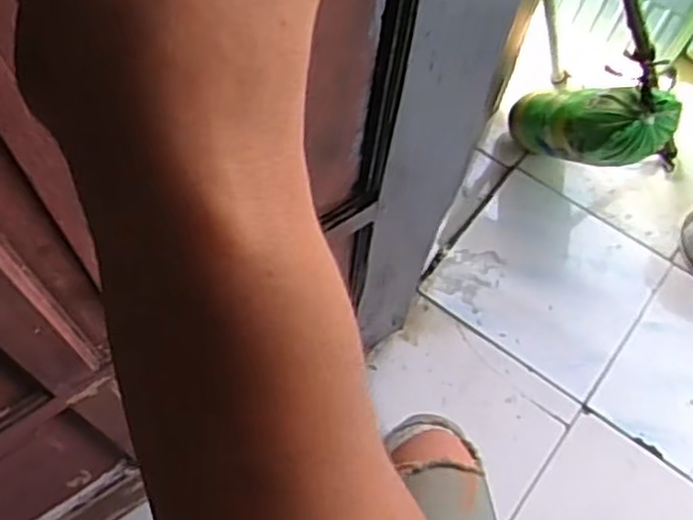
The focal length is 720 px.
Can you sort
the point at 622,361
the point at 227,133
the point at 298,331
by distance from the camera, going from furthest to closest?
the point at 622,361, the point at 298,331, the point at 227,133

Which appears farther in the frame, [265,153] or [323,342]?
[323,342]

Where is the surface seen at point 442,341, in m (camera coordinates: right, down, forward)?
(0.144, 0.123, 1.101)

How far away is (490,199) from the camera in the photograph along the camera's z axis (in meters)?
1.25

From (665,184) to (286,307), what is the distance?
130.1 centimetres

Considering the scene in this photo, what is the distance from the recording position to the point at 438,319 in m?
1.11

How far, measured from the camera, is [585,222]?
1.30 m

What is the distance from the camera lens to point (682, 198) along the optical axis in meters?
1.28

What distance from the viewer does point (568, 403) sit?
1.07 metres

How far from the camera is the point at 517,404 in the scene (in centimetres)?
106.8

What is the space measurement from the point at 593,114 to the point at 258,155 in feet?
3.31

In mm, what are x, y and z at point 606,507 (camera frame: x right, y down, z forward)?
(351, 337, 1003)

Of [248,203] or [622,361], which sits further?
[622,361]

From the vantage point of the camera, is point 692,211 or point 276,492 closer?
point 276,492

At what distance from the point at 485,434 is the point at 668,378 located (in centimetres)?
29.3

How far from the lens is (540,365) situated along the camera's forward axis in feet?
3.61

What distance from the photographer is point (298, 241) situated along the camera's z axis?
13.4cm

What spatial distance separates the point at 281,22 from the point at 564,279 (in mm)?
1078

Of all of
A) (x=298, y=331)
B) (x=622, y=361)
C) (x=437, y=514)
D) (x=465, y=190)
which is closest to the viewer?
(x=298, y=331)

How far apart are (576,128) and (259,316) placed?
1.03m

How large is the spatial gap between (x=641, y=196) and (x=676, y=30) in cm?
31.1

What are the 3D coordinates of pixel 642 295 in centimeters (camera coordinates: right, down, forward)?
(47.0, 5.6, 117.9)

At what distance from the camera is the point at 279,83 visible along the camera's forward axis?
0.12 metres
